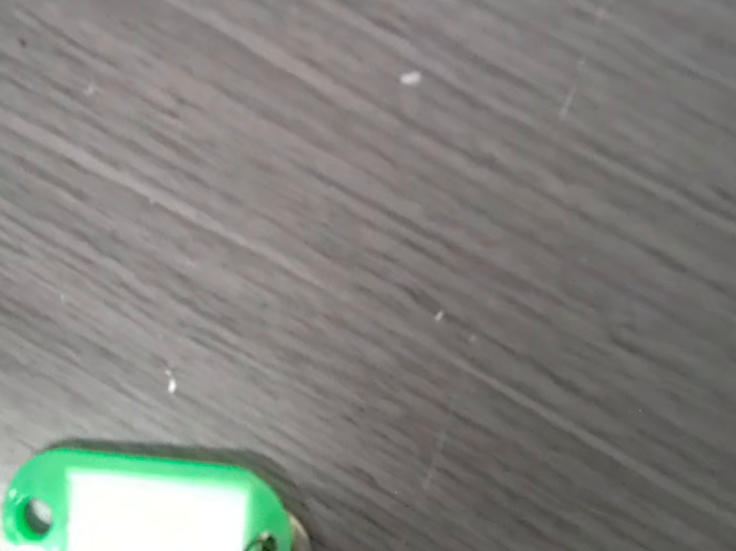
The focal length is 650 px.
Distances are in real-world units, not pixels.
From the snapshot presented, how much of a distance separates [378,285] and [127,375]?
4.3 centimetres

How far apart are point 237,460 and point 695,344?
0.232ft

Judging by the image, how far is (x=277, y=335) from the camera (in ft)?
0.329

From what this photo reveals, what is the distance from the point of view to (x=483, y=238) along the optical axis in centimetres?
9.9

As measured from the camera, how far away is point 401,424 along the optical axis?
0.326 feet

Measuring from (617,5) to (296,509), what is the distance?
85 millimetres

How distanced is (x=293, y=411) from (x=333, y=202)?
0.031m

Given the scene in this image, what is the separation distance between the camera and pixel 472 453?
99 millimetres

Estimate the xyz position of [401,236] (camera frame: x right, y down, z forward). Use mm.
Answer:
(4, -5, 99)

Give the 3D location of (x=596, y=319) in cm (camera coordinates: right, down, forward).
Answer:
(3.3, 0.7, 9.8)

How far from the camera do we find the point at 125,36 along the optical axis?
101mm

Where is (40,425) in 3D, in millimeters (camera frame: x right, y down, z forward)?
(-55, 24, 102)

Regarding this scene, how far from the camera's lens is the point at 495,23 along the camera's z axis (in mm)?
99

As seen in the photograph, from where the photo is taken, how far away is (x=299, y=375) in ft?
0.328

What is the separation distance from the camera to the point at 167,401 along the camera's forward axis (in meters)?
0.101

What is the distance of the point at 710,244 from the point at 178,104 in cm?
8.2

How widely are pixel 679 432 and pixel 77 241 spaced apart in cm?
9.7

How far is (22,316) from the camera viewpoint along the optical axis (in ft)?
0.335
